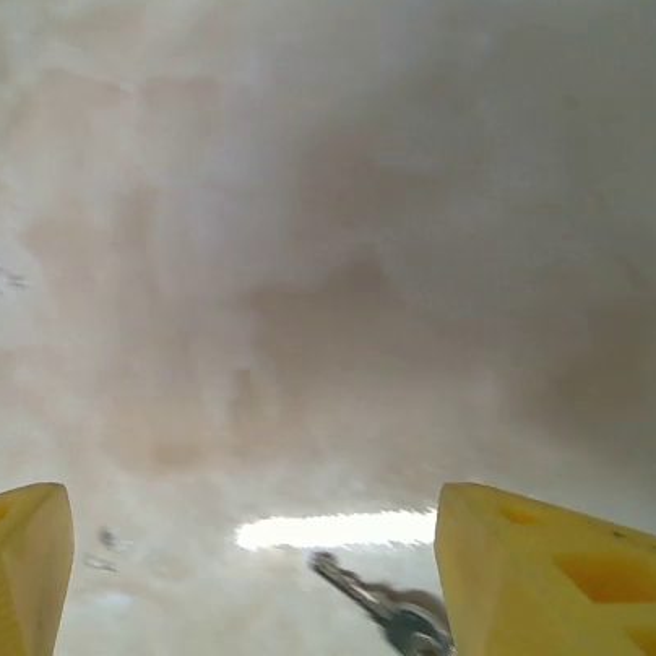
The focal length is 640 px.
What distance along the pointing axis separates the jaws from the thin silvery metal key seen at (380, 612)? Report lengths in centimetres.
1.5 centimetres

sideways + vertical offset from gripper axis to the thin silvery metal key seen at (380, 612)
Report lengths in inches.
right by 1.0 inches and down by 1.7 inches

